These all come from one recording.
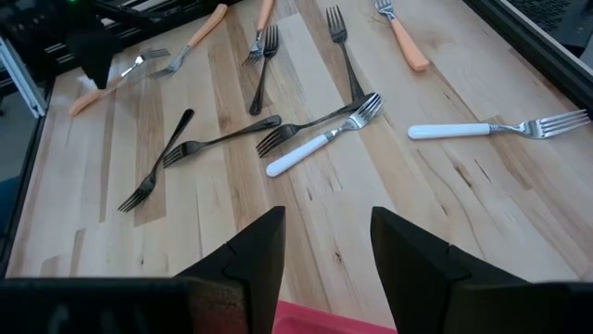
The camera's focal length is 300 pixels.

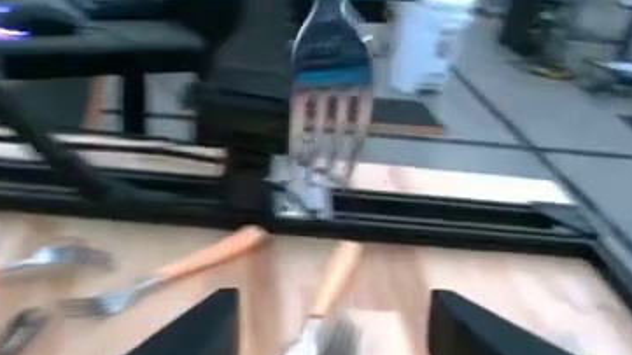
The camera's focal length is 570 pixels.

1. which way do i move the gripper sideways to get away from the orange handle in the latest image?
right
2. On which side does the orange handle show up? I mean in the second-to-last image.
right
